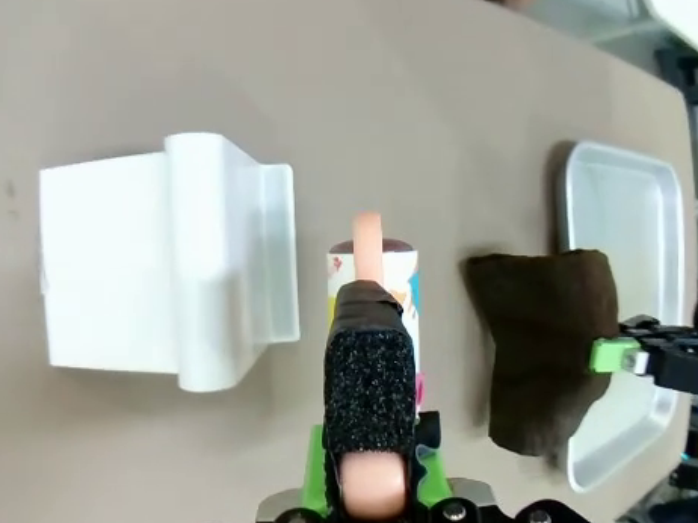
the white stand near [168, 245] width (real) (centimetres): 10.4
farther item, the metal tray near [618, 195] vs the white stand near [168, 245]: metal tray
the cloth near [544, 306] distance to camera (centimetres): 38.2
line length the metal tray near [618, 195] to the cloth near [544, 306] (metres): 0.255
